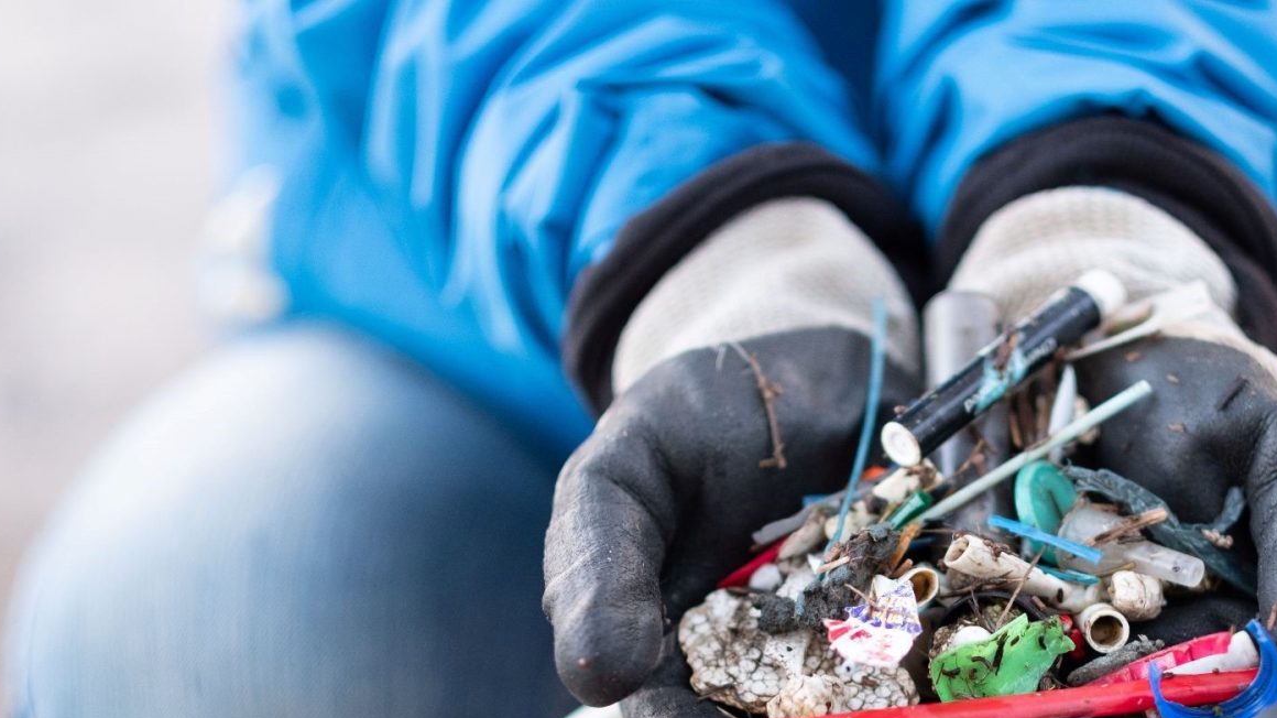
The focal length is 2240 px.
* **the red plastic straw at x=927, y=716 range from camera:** 428 mm
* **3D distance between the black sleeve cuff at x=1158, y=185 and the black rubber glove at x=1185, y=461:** 131 mm
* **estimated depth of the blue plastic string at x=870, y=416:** 518 mm
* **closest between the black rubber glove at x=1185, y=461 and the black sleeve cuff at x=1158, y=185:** The black rubber glove
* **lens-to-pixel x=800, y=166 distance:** 599 mm
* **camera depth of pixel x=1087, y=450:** 512 mm
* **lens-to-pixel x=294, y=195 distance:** 702 mm
